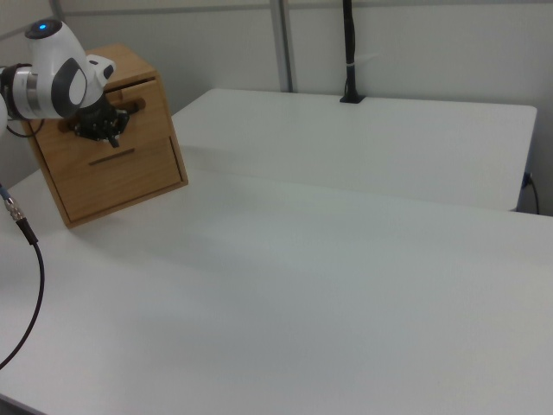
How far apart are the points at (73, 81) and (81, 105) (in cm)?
12.0
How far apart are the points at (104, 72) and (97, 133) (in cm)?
17.7
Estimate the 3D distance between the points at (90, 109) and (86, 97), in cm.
4.0
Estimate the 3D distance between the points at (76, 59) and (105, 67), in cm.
10.5
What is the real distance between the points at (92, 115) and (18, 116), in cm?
17.1
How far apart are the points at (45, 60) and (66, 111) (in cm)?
9.4
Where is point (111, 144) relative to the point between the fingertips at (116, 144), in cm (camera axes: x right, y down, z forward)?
-0.8, 0.2, -1.5
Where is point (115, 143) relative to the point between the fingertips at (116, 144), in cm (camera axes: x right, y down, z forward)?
0.4, -0.2, -2.1
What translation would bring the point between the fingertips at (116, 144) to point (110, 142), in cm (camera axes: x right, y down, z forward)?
-0.7, -0.3, -2.3
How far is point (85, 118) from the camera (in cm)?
113.5
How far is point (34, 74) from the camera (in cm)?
94.7
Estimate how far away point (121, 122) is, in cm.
120.8
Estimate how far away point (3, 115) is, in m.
0.778
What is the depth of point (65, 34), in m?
0.970
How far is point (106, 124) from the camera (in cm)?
118.6
